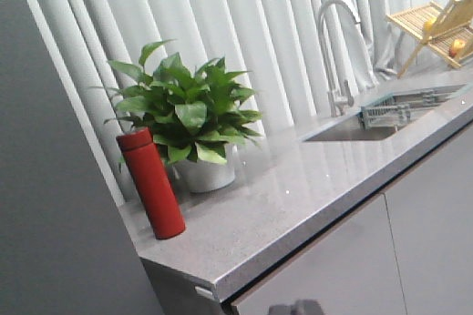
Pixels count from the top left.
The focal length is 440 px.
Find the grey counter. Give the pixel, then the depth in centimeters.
(300,196), 99.4 cm

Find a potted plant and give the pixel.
(192,119)

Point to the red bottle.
(150,182)

